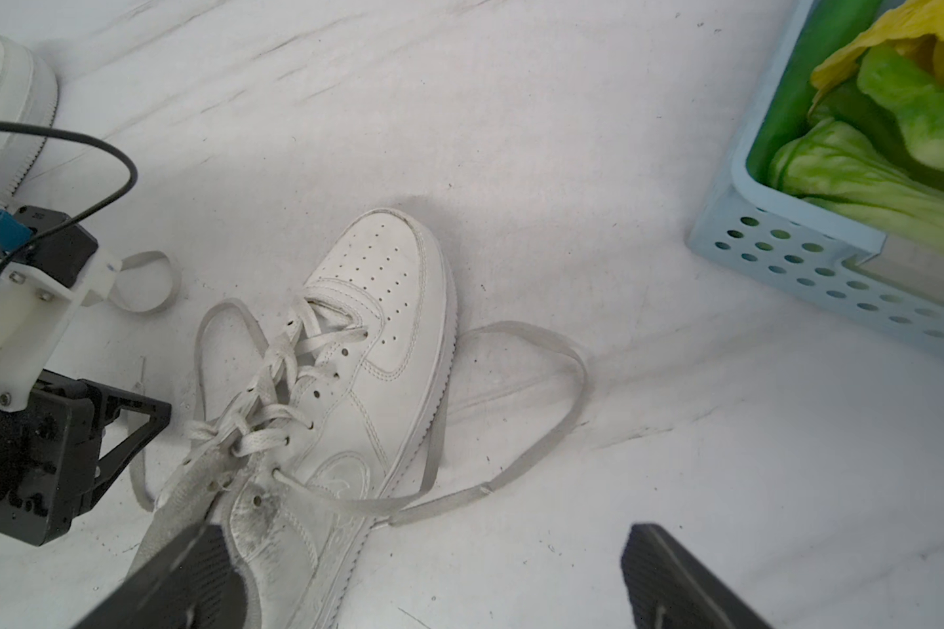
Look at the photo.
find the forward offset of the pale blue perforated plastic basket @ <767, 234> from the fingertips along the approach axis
Roughly 15.8 centimeters ahead of the tips.
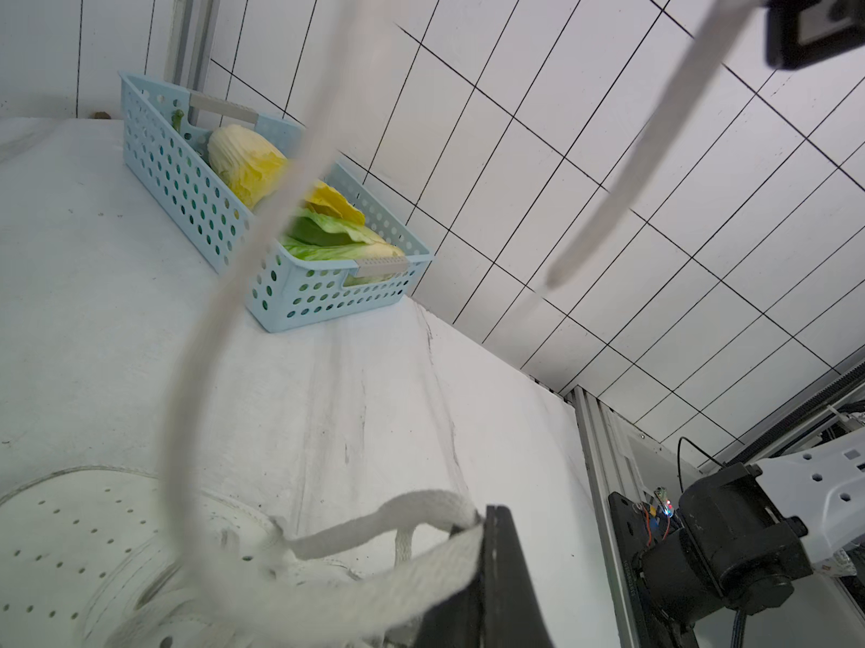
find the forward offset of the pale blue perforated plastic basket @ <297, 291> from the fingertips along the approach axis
Roughly 22.5 centimeters ahead of the tips.
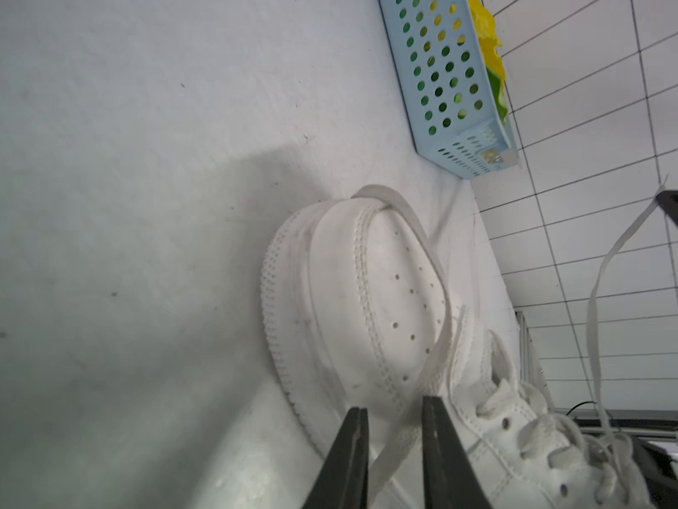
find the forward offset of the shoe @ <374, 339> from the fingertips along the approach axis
Roughly 0.6 centimeters ahead of the tips.
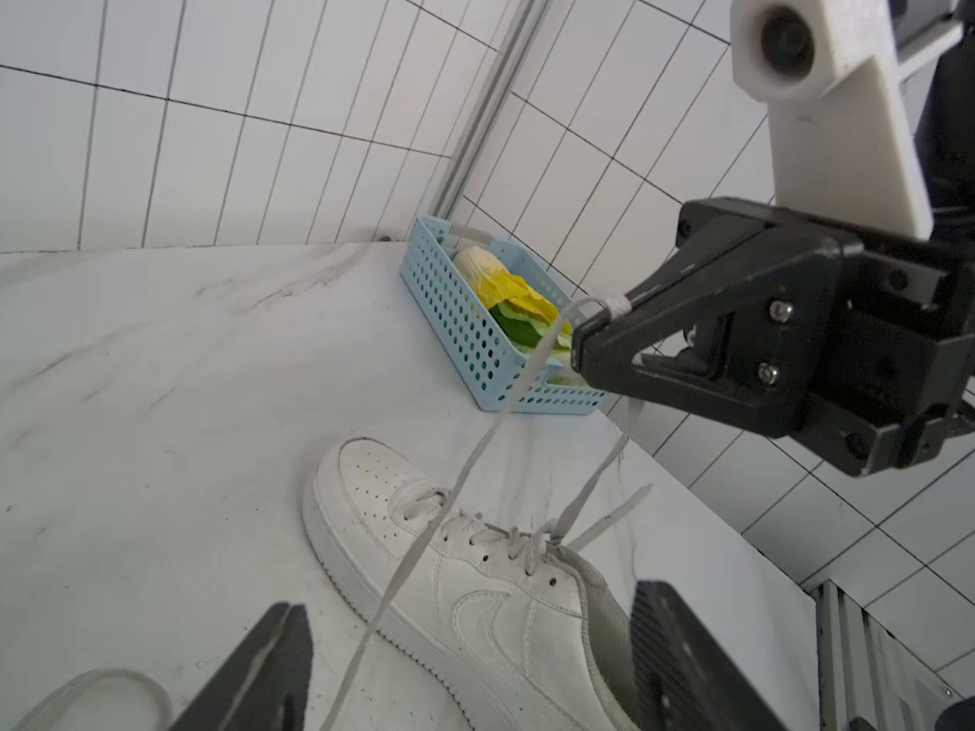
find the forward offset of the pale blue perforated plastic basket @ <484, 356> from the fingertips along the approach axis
Roughly 40.3 centimeters ahead of the tips.
